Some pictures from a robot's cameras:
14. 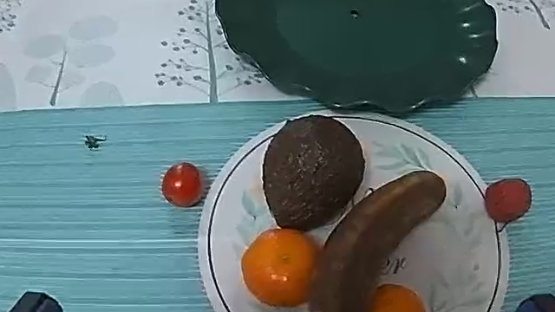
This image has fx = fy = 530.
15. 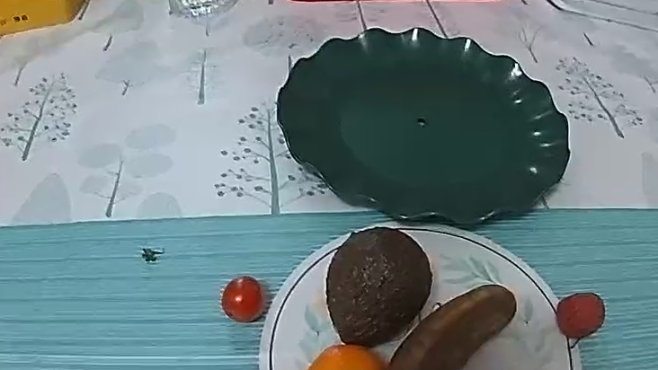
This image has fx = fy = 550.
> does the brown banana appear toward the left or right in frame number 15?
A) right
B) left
A)
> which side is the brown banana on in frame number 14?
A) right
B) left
A)
